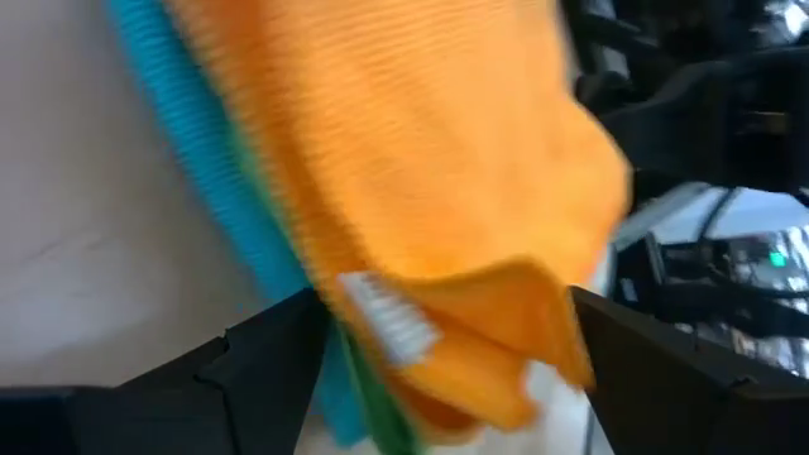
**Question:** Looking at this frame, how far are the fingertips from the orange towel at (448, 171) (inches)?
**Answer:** 1.4 in

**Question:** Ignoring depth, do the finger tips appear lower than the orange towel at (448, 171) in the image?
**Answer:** yes

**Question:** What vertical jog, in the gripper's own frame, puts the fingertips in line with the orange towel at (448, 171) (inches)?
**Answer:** up: 1.2 in

